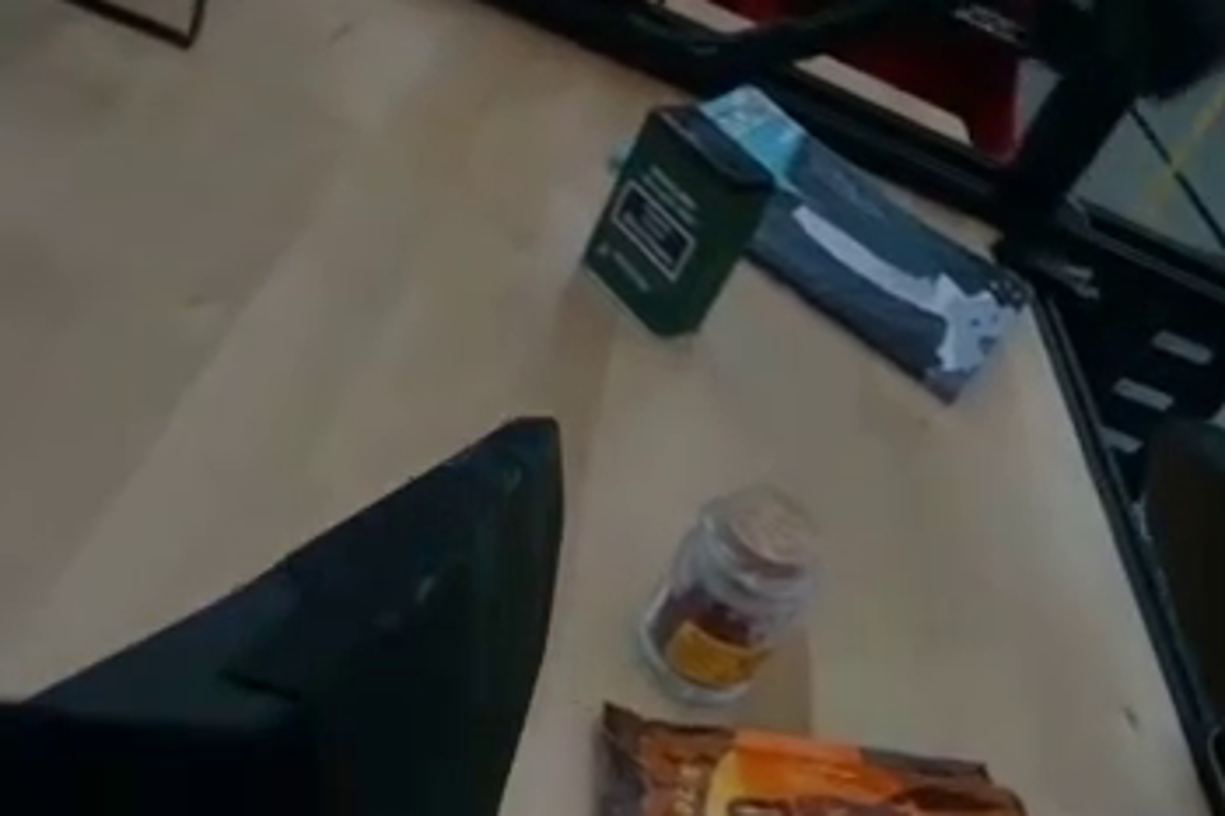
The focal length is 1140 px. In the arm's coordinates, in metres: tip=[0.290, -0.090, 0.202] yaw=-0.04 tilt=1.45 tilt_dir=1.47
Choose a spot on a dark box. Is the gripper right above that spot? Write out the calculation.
Dark box: at (673, 225)
Spot straight below the gripper: below the image
Error right in the image ≈ 0.020 m
Error up in the image ≈ 0.337 m
Image right, in the arm's axes = (cos(yaw), sin(yaw)) = (cos(-0.04), sin(-0.04)) = (0.999, -0.040)
Image up, in the arm's axes = (-sin(yaw), cos(yaw)) = (0.040, 0.999)
Move = error right × image right + error up × image up = 0.020 × (0.999, -0.040) + 0.337 × (0.040, 0.999) = (0.033, 0.336) m
Target = tip + move = (0.290, -0.090) + (0.033, 0.336) = (0.323, 0.246) m
Length of the move = √(0.033² + 0.336²) = 0.338 m
Lined up (within 0.02 m)? 0.338 ≥ 0.02, so no
